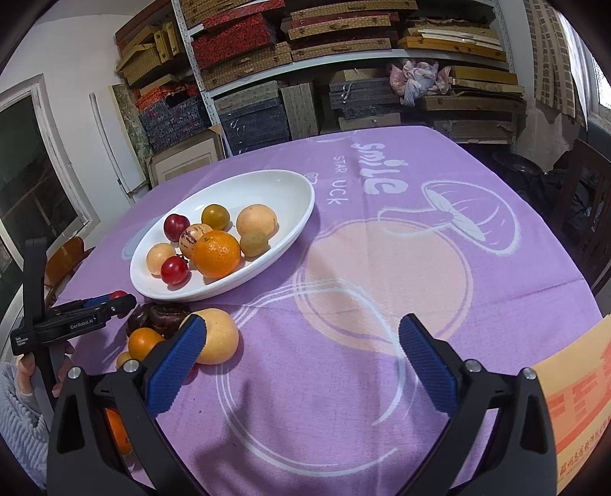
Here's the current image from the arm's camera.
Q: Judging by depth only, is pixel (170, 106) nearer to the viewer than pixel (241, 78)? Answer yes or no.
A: No.
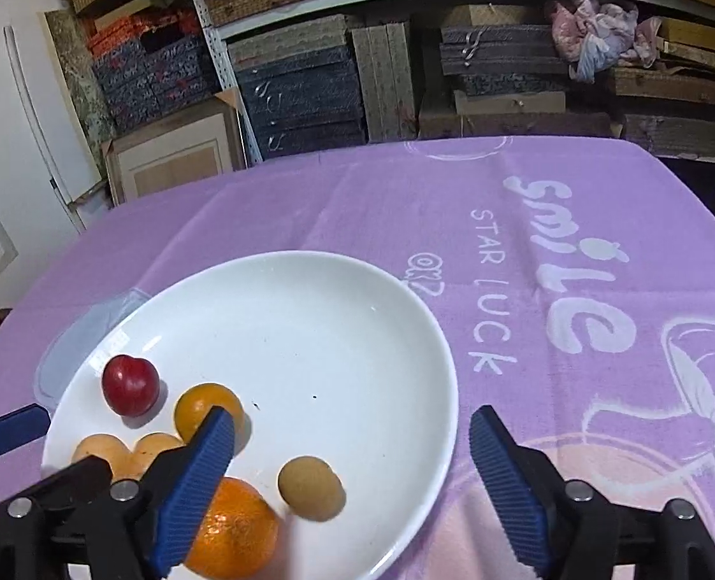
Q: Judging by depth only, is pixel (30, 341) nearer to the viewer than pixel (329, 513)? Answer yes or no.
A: No.
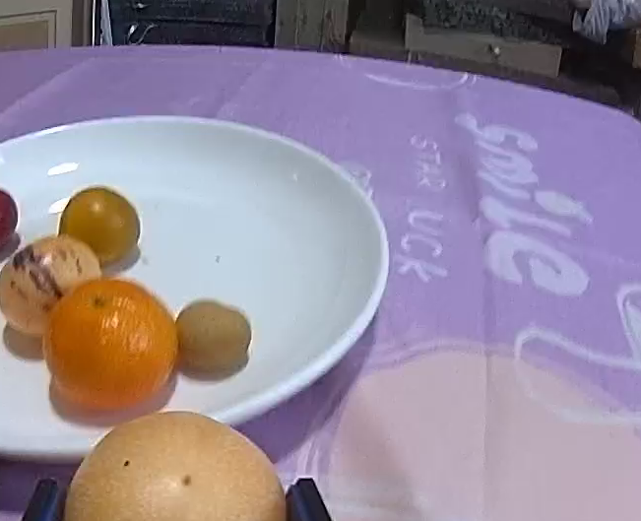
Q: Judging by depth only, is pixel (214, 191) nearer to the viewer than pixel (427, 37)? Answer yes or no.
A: Yes.
